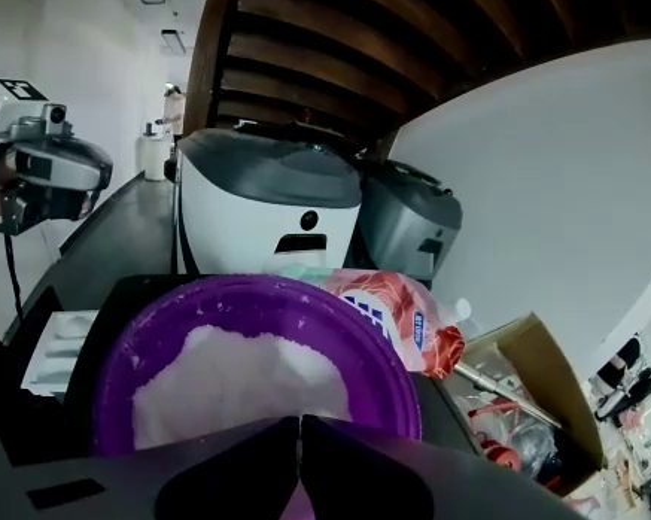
(1) Is the surface at [102, 219] further back in the scene than the surface at [399, 364]?
Solution: yes
(2) Is the surface at [210, 230] further back in the scene than the surface at [377, 203]?
Solution: no
(3) Is the surface at [341, 184] further back in the scene than the surface at [483, 145]?
Solution: no
(4) Judging from the image, how far is the surface at [468, 288] from the surface at [399, 364]?
Solution: 49.9 inches
(5) What is the distance between the camera and the surface at [468, 288]?
Solution: 45.4 inches
